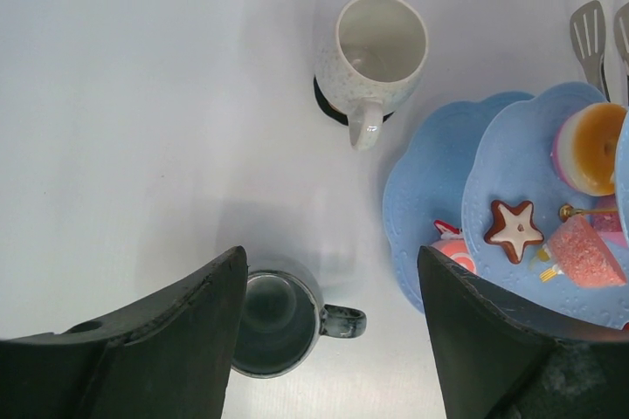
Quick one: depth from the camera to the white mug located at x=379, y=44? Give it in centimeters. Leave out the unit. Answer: 35.0
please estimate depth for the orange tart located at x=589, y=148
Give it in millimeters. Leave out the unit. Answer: 273
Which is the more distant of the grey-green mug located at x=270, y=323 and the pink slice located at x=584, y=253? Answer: grey-green mug
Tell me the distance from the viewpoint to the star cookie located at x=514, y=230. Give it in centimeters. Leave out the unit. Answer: 28.4
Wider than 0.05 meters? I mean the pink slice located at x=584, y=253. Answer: No.
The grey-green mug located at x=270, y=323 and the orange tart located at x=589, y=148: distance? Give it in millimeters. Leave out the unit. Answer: 302
